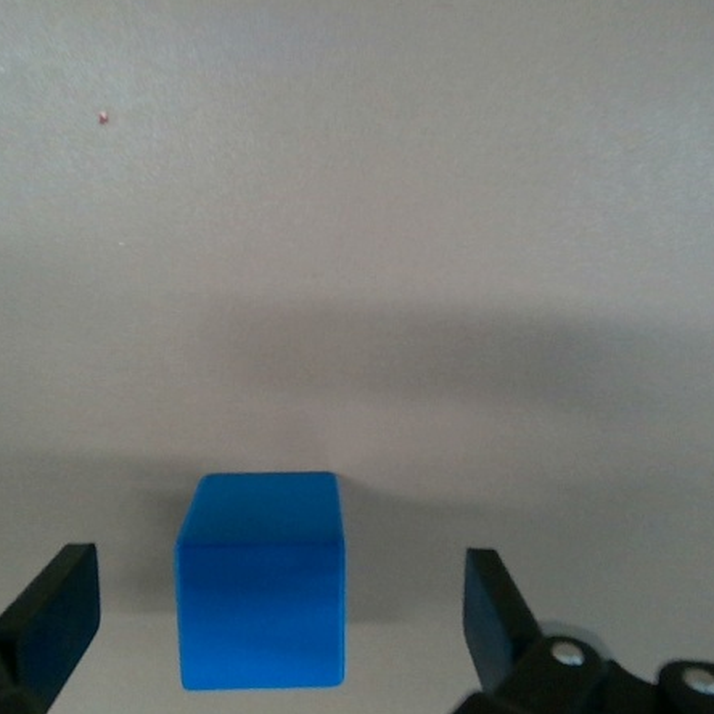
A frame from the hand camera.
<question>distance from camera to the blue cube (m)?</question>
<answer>0.177 m</answer>
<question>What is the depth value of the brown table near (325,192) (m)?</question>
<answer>0.207 m</answer>
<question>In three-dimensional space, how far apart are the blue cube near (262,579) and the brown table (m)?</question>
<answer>0.122 m</answer>
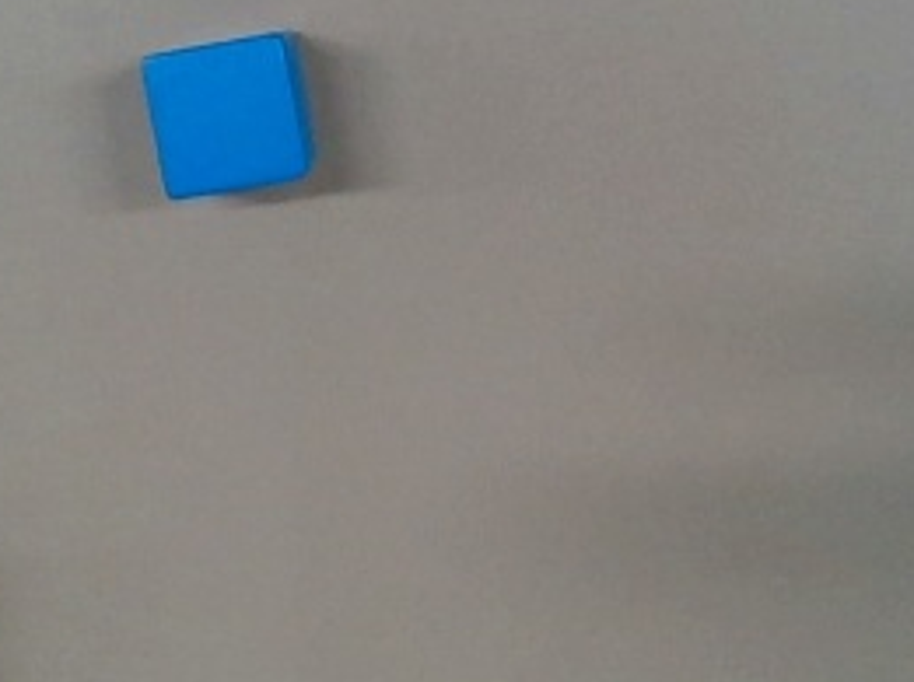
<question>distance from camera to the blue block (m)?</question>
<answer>0.453 m</answer>
